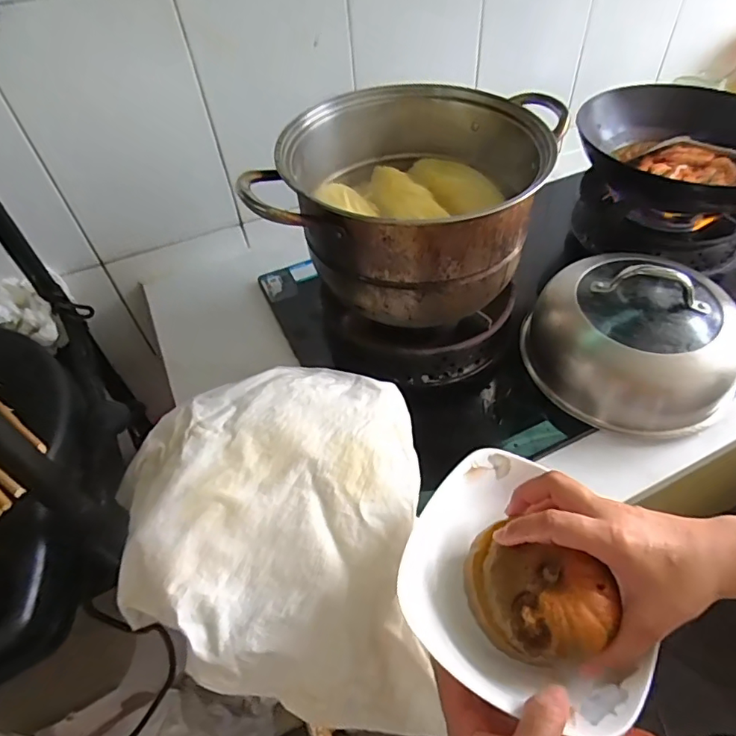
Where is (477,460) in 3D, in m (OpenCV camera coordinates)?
(0.091, 0.077, 0.418)

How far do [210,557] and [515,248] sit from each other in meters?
0.397

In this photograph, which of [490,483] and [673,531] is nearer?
[673,531]

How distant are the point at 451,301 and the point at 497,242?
7.3cm

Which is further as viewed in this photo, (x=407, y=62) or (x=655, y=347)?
(x=407, y=62)

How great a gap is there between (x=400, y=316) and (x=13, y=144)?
475mm

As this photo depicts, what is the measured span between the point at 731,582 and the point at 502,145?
46.7 centimetres

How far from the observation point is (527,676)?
0.346 metres

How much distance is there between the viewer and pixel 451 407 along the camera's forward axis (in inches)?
24.07

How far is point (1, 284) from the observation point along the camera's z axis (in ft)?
2.237

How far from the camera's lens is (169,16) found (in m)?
0.586

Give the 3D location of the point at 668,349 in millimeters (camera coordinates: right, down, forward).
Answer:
(313, -18, 518)

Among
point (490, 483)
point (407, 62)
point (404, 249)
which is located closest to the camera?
point (490, 483)

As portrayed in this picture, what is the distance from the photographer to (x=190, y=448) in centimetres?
45.2

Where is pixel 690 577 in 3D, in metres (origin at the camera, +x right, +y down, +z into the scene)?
(0.203, 0.132, 0.309)

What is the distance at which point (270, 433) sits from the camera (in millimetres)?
458

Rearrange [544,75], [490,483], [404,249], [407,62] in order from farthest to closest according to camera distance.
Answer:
1. [544,75]
2. [407,62]
3. [404,249]
4. [490,483]

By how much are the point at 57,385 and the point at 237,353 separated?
220mm

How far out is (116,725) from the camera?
743 mm

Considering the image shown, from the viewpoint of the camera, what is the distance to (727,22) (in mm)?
985

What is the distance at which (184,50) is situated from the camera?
0.618 meters

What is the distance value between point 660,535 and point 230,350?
555mm

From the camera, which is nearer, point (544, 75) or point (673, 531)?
point (673, 531)
